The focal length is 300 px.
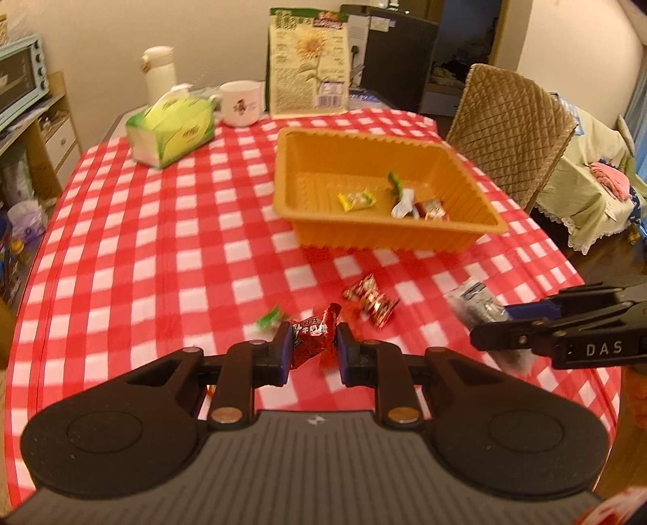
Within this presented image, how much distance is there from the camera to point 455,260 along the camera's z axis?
1.154 ft

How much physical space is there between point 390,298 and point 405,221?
80mm

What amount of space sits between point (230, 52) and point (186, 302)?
1179mm

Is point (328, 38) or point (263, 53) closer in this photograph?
point (328, 38)

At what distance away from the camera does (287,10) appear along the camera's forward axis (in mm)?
487

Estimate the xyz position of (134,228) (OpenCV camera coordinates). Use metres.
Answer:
(-0.236, -0.035, 0.340)

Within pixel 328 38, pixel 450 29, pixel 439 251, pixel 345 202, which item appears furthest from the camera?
pixel 450 29

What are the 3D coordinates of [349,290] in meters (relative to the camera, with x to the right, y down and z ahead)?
(0.034, 0.034, 0.295)

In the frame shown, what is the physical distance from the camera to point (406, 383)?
0.07 meters

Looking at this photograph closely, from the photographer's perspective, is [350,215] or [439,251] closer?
[350,215]

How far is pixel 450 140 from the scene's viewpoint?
0.98 metres

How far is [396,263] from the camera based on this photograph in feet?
1.10

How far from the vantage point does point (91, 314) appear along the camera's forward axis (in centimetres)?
25.0

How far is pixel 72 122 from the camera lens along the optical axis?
3.001 feet

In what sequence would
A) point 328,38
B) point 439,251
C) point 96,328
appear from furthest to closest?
point 328,38 → point 439,251 → point 96,328

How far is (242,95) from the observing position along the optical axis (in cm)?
50.7

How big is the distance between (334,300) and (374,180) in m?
0.24

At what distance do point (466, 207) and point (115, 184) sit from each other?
0.54 metres

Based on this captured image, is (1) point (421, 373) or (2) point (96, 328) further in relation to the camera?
(2) point (96, 328)

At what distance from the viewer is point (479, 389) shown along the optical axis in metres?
0.07

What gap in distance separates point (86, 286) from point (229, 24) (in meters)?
1.17

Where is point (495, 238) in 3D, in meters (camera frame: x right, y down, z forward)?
(0.266, -0.026, 0.390)

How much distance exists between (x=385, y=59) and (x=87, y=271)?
111.4 centimetres
